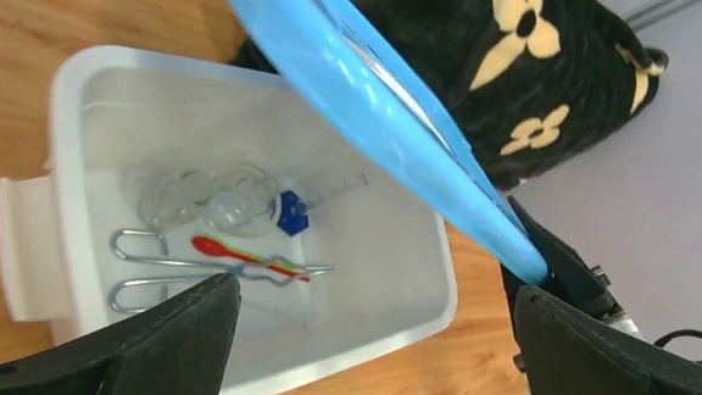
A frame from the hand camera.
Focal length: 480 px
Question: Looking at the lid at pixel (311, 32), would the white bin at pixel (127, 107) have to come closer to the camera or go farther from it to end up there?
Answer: Closer.

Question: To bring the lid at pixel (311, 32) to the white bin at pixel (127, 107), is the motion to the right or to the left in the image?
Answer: Left.

